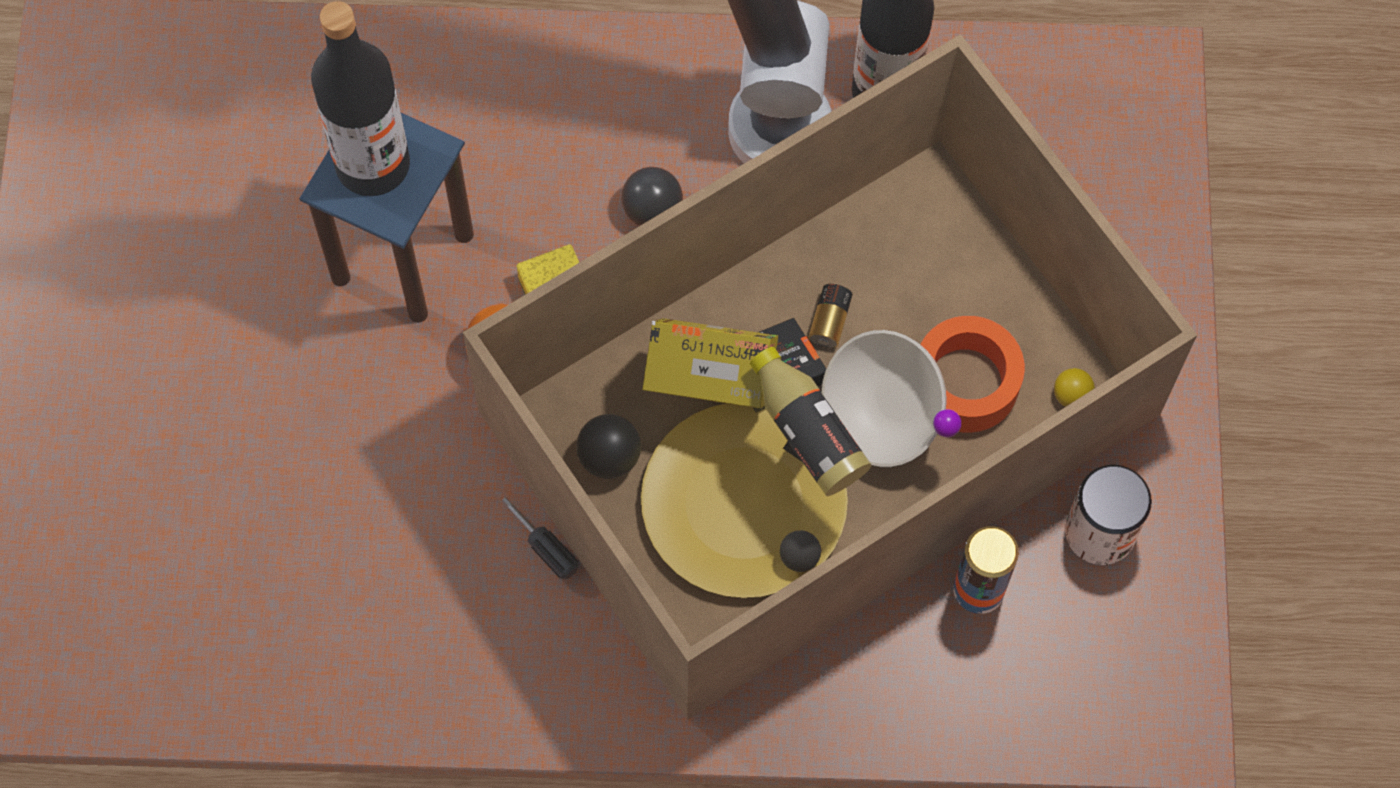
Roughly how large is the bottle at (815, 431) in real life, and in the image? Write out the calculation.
Actual span ≈ 16.1 cm
Edges: (760, 353), (851, 483)
Span in the image = sqrt((851 - 760)^2 + (483 - 353)^2) = 159 px
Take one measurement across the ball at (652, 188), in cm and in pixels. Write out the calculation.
Actual span ≈ 6.4 cm
Edges: (623, 207), (674, 176)
Span in the image = sqrt((674 - 623)^2 + (207 - 176)^2) = 60 px
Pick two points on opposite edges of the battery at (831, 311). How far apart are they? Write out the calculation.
Actual span ≈ 6.9 cm
Edges: (821, 346), (839, 285)
Span in the image = sqrt((839 - 821)^2 + (346 - 285)^2) = 64 px
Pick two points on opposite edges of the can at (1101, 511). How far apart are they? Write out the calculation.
Actual span ≈ 7.2 cm
Edges: (1075, 498), (1140, 530)
Span in the image = sqrt((1140 - 1075)^2 + (530 - 498)^2) = 72 px
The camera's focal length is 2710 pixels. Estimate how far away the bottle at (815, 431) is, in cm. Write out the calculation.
Distance = focal length * actual span / span in the image = 2710 * 16.1 / 159 = 274.4 cm
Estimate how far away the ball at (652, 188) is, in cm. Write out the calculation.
Distance = focal length * actual span / span in the image = 2710 * 6.4 / 60 = 289.1 cm
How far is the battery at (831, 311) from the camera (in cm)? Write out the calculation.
Distance = focal length * actual span / span in the image = 2710 * 6.9 / 64 = 292.2 cm
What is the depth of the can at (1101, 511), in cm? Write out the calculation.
Distance = focal length * actual span / span in the image = 2710 * 7.2 / 72 = 271.0 cm
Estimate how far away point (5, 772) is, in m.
3.534
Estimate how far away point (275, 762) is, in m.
2.732
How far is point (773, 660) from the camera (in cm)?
275.6
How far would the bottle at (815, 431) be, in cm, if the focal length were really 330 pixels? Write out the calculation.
Distance = focal length * actual span / span in the image = 330 * 16.1 / 159 = 33.4 cm
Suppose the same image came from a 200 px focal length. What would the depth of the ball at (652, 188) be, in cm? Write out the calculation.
Distance = focal length * actual span / span in the image = 200 * 6.4 / 60 = 21.3 cm
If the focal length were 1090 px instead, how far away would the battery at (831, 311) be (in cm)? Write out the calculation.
Distance = focal length * actual span / span in the image = 1090 * 6.9 / 64 = 117.5 cm
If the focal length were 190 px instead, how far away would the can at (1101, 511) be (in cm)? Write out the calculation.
Distance = focal length * actual span / span in the image = 190 * 7.2 / 72 = 19.0 cm
